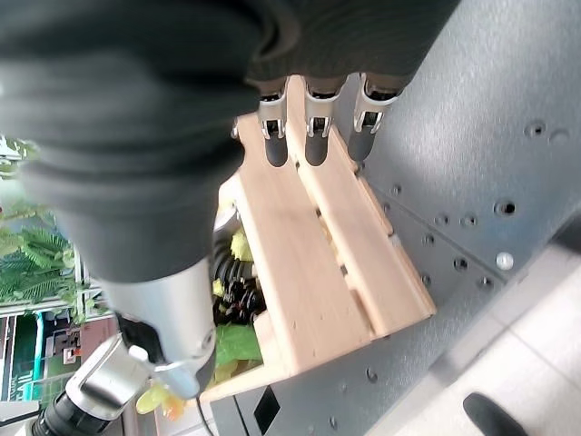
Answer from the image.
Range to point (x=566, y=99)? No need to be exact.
Point (x=566, y=99) lies at roughly 6 inches from the camera.
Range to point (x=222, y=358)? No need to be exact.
Point (x=222, y=358) lies at roughly 12 inches from the camera.
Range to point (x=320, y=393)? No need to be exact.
Point (x=320, y=393) lies at roughly 13 inches from the camera.
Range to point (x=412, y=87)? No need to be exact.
Point (x=412, y=87) lies at roughly 10 inches from the camera.
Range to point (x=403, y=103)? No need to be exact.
Point (x=403, y=103) lies at roughly 10 inches from the camera.
